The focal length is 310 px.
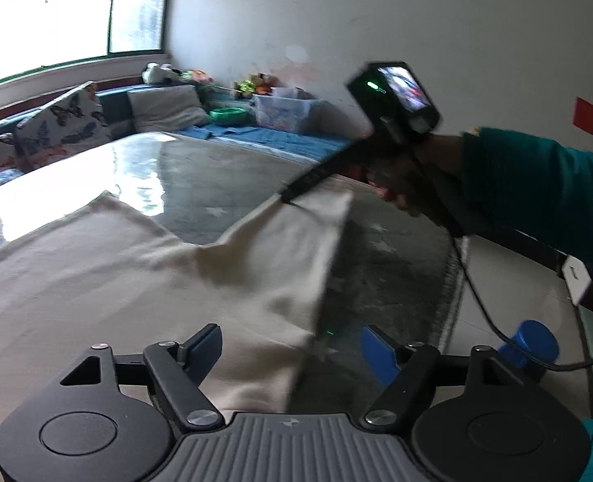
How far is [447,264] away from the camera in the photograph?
28.6 cm

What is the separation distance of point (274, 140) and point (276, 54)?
0.880 meters

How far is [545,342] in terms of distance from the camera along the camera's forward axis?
2.553 feet

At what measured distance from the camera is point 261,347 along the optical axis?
0.175 m

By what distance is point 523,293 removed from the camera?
143.8 centimetres

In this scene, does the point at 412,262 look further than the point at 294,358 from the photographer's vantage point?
Yes

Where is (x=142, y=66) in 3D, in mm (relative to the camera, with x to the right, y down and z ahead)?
(-1548, -1791, 2437)

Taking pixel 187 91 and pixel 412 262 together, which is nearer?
pixel 412 262

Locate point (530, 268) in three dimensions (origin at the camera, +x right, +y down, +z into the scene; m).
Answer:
(1.659, 0.172, 1.691)

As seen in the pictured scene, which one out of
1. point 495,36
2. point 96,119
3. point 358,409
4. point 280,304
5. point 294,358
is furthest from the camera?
point 96,119

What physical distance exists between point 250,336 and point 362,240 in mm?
171

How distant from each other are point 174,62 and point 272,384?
134.79 inches

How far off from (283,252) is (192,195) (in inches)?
6.19

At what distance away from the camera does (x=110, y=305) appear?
0.185m

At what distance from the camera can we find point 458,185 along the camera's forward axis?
25.9 cm

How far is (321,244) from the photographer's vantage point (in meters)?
0.288

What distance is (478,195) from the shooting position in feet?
0.813

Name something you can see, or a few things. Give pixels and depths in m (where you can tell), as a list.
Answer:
- plastic box [286,110]: 1.978 m
- grey quilted table [393,263]: 0.280 m
- cream garment [125,279]: 0.210 m
- blue stool [533,345]
